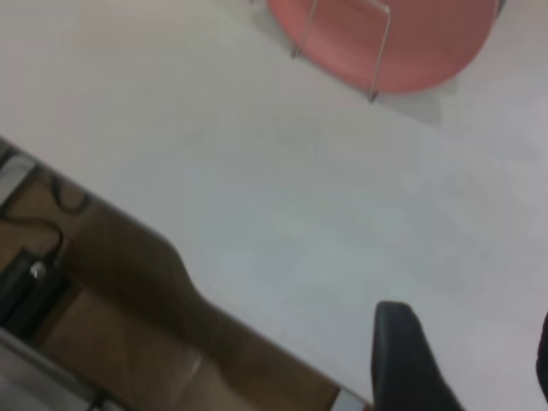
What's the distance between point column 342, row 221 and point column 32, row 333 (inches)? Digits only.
36.3

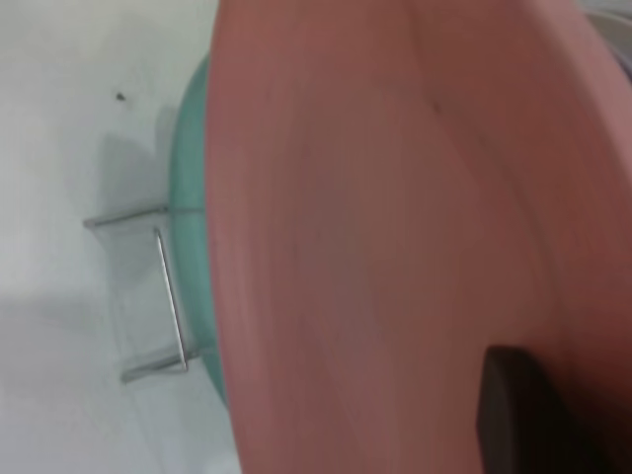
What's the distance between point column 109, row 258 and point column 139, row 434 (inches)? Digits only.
3.8

